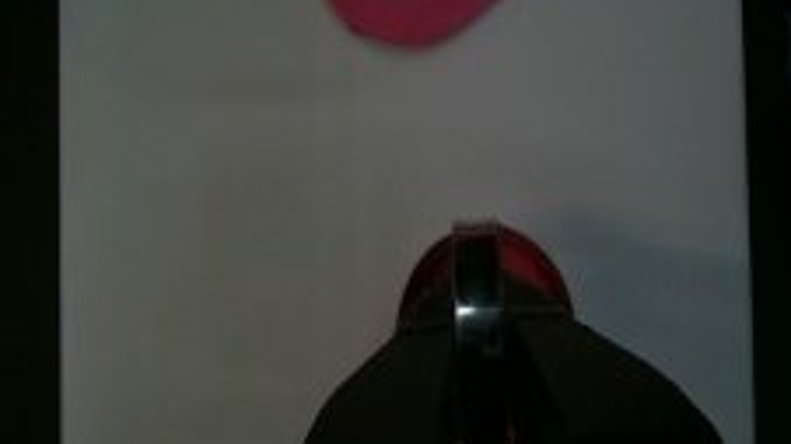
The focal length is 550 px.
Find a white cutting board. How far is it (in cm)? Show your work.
Location: (253, 183)
Opposite edges: (65, 175), (744, 169)
Apparent size = sqrt((744 - 65)^2 + (175 - 169)^2) = 679 px
Actual size: about 25.0 cm
Distance = focal length * actual size / apparent size = 550 * 25.0 / 679 = 20.3 cm
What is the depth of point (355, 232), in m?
0.199
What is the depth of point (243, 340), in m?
0.198
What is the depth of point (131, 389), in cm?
19.9
